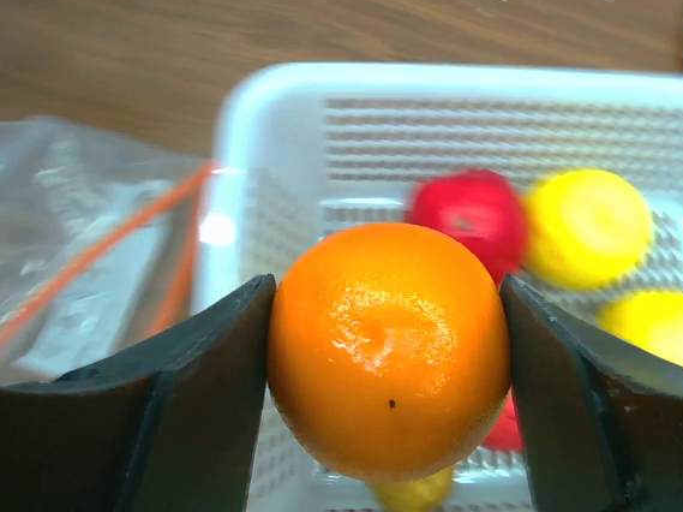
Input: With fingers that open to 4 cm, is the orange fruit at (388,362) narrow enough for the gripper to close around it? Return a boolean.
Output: False
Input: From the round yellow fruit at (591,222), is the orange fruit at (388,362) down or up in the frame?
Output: Down
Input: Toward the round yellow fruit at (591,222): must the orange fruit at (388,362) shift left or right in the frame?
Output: Right
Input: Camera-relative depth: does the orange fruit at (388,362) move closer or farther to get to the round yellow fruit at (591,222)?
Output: Farther
